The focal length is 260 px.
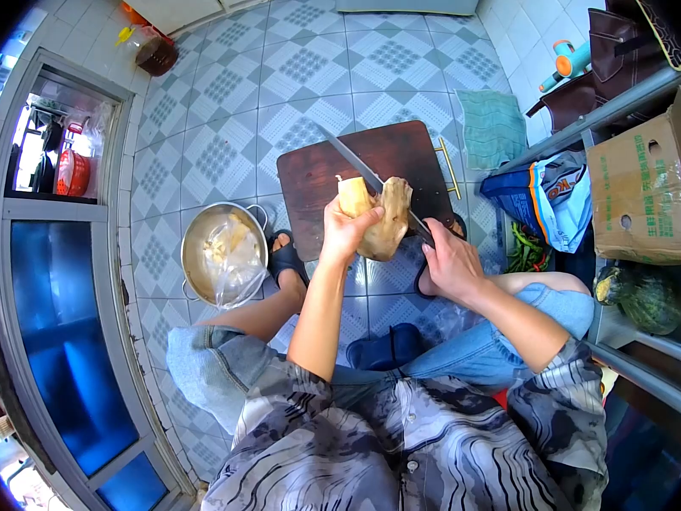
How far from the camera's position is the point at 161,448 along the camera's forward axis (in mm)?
742

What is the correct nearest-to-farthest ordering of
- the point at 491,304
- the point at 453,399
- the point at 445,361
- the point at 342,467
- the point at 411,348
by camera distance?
1. the point at 342,467
2. the point at 453,399
3. the point at 491,304
4. the point at 445,361
5. the point at 411,348

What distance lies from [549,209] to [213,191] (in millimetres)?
904

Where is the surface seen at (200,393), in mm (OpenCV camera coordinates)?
(-198, 192, 294)

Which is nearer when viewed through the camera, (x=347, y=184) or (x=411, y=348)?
(x=347, y=184)

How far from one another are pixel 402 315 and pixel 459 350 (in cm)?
30.2

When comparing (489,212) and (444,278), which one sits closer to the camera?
(444,278)

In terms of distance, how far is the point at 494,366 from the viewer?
355mm

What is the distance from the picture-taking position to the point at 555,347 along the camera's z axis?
0.239 m

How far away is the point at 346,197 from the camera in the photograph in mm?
372

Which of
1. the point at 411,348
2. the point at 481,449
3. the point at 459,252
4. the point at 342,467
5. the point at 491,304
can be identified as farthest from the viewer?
the point at 411,348

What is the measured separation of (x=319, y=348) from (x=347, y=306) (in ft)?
1.194

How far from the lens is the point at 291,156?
0.566 meters

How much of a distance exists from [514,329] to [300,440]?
0.310 m

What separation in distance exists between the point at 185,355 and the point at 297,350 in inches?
6.66

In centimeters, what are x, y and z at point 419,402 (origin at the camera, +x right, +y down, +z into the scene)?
(10.6, 19.6, 29.9)

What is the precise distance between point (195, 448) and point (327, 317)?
1.179 metres

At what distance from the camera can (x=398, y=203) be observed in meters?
0.375

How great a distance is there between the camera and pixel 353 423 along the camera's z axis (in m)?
0.305

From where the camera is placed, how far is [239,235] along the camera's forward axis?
72.2 centimetres

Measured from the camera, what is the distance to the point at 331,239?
37.8 cm

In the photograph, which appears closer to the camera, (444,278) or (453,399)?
(453,399)

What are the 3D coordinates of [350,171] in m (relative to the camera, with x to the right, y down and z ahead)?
(0.021, -0.182, 0.549)
